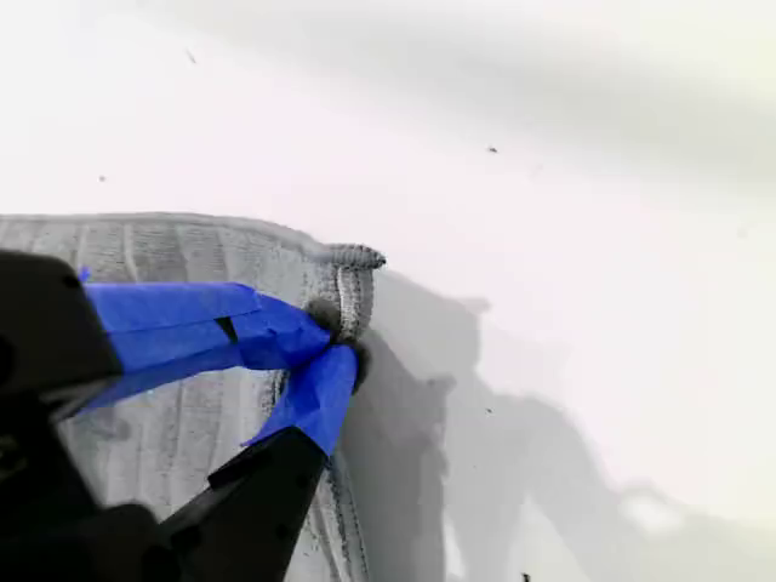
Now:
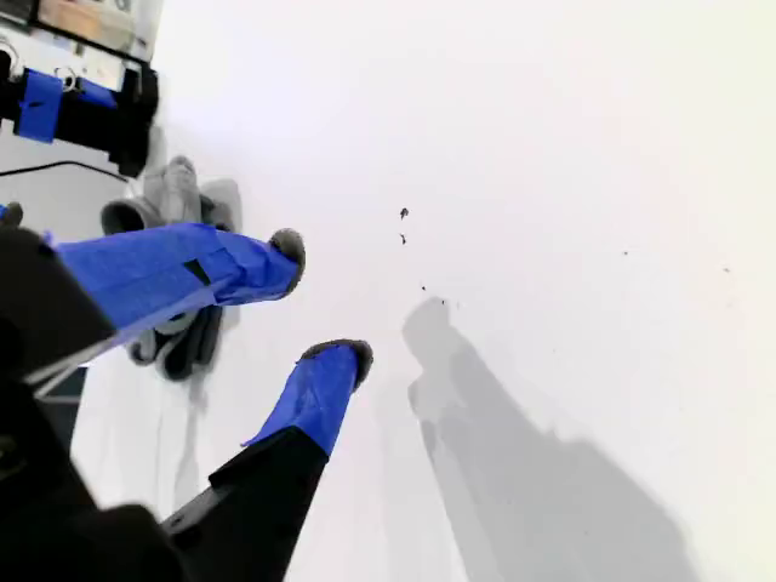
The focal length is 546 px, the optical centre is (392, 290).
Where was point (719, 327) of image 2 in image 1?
out of view
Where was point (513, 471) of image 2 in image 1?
out of view
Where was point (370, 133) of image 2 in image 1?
out of view
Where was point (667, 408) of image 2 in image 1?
out of view
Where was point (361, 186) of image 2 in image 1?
out of view
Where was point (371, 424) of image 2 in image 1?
out of view
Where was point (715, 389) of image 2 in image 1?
out of view
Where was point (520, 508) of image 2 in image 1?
out of view
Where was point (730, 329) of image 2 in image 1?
out of view
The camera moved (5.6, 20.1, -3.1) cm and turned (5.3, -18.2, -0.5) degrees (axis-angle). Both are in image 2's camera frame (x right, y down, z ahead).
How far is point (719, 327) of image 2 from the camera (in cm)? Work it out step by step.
Match in image 1: out of view, so can't triangulate
Depth ~ 8.8 cm
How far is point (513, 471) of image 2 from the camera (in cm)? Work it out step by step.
Match in image 1: out of view, so can't triangulate
Depth ~ 11.8 cm
